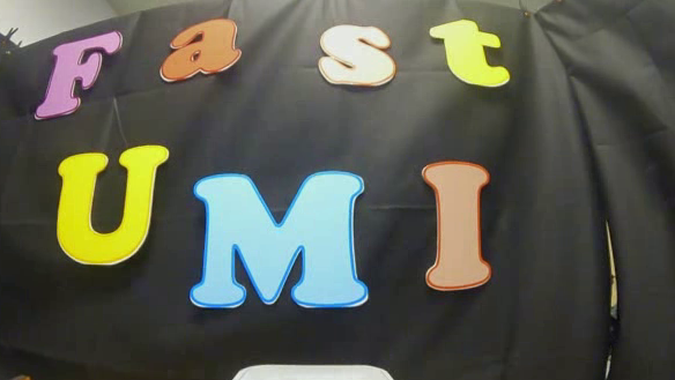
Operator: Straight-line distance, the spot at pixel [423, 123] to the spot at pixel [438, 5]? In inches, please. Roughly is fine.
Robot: 21 inches.
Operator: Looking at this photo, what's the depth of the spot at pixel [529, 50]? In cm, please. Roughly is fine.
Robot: 89 centimeters.
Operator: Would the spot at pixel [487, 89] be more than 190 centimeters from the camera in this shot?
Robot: No.
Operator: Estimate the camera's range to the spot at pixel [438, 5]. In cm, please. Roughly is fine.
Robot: 97 centimeters.
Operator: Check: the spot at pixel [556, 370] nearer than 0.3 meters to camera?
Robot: No.
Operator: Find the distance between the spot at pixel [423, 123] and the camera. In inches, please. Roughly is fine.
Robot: 31 inches.
